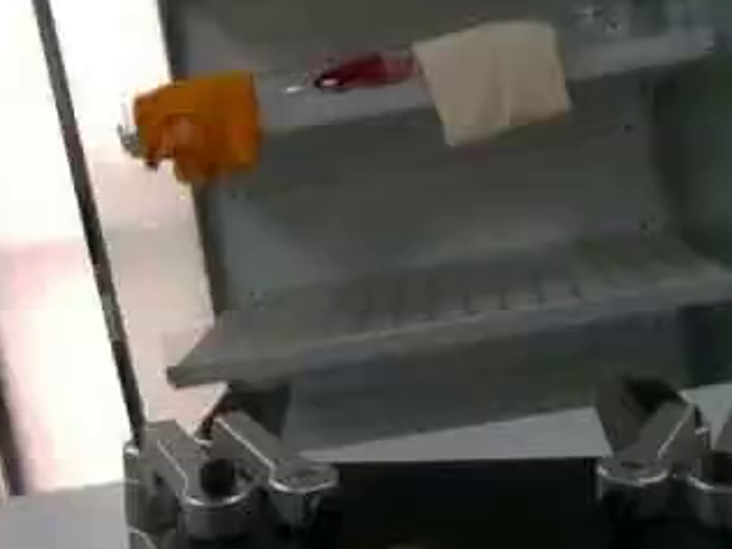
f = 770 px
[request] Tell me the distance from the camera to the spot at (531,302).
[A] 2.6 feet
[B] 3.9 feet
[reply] B
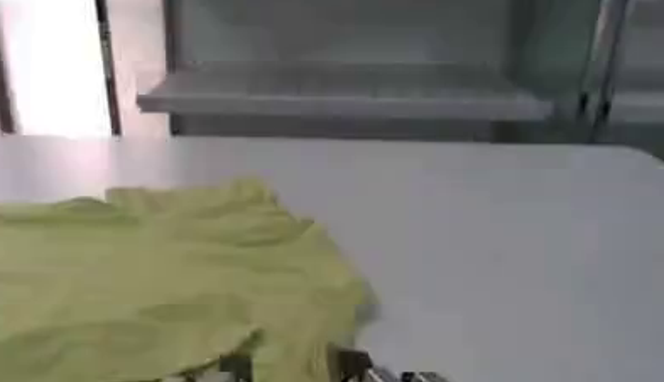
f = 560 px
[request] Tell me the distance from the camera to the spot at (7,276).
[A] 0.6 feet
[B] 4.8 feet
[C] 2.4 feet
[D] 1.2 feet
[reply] D
